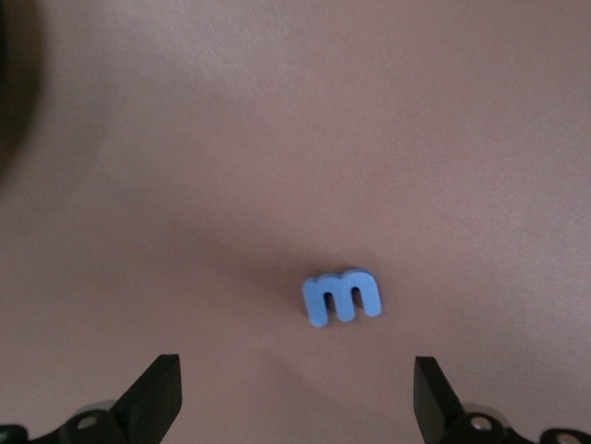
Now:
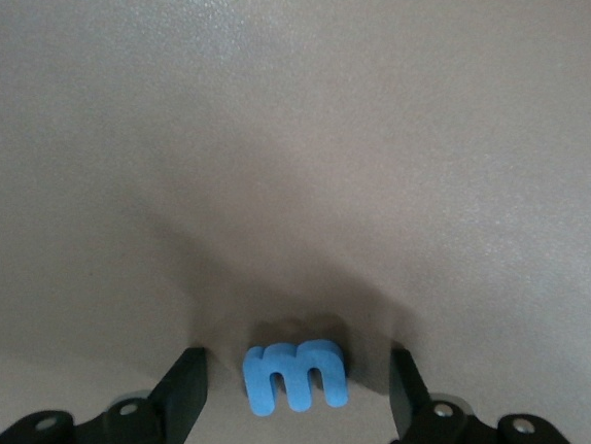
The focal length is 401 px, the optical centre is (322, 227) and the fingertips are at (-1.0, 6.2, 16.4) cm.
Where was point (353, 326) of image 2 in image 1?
[380, 255]
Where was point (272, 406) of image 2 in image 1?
[326, 318]
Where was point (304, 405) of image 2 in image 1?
[349, 316]
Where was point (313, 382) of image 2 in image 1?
[355, 298]
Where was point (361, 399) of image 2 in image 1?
[392, 310]
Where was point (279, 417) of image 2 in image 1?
[331, 326]
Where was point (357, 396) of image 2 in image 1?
[389, 308]
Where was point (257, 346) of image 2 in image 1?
[312, 274]
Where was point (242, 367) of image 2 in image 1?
[302, 290]
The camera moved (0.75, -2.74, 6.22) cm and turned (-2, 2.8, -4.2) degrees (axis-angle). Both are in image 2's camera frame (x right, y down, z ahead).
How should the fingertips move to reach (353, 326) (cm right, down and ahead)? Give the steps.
Match in image 1: (380, 255)
Lens distortion: small
With the camera's turn undone = (380, 255) rotated by (2, -2.8, 4.2) degrees = (358, 244)
Parallax in y = 244 − 326 = -82 px
Pixels from centre = 244 − 227 = 17 px
Depth = (focal length × move down − pixels from centre × move ahead) / parallax = (401 × (-2.74) − 17 × 6.22) / (-82) = (-1098.74 − 105.74) / (-82) = -1204.48 / (-82) = 14.7 cm
Right of the camera = (x − centre x) × depth / focal length = (353 − 322) × 14.7 / 401 = 1.1 cm
Down from the camera = (y − centre y) × depth / focal length = (326 − 227) × 14.7 / 401 = 3.6 cm
From the fingertips = (right, down, depth) − fingertips = (1.1, 3.6, 14.7) − (-1.0, 6.2, 16.4) = (2.1, -2.6, -1.7) cm
Between the fingers? no
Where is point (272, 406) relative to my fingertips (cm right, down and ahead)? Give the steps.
Match in image 1: (326, 318)
Lens distortion: small
With the camera's turn undone = (326, 318) rotated by (2, -2.8, 4.2) degrees = (300, 303)
Parallax in y = 303 − 406 = -103 px
Pixels from centre = 303 − 227 = 76 px
Depth = (focal length × move down − pixels from centre × move ahead) / parallax = (401 × (-2.74) − 76 × 6.22) / (-103) = (-1098.74 − 472.72) / (-103) = -1571.46 / (-103) = 15.3 cm
Right of the camera = (x − centre x) × depth / focal length = (272 − 322) × 15.3 / 401 = -1.9 cm
Down from the camera = (y − centre y) × depth / focal length = (406 − 227) × 15.3 / 401 = 6.8 cm
From the fingertips = (right, down, depth) − fingertips = (-1.9, 6.8, 15.3) − (-1.0, 6.2, 16.4) = (-0.9, 0.6, -1.1) cm
Between the fingers? yes
